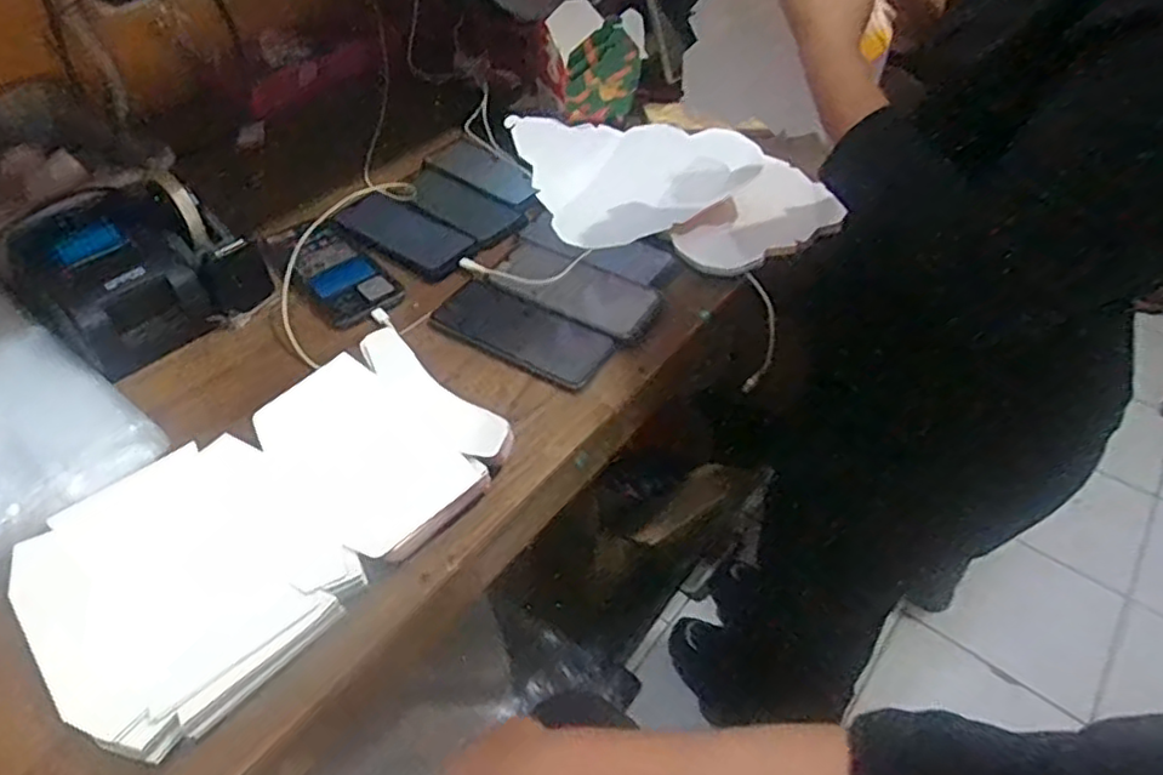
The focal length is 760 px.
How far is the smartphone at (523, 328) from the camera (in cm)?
72.5
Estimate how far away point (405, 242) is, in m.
0.815
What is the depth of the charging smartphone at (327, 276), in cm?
77.6
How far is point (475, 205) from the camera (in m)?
0.843
